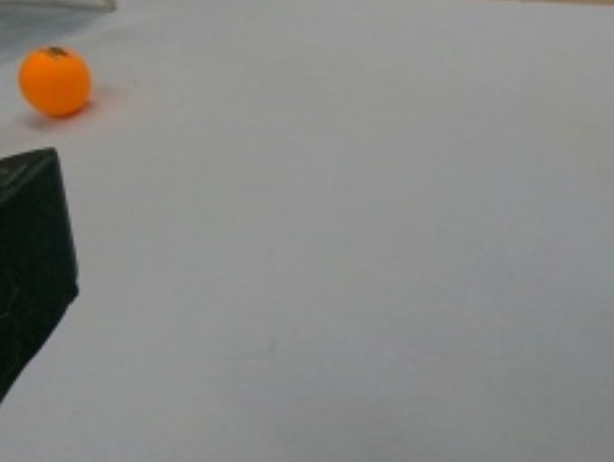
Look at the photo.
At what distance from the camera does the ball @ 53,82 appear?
approximately 32.3 cm

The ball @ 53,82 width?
approximately 3.9 cm

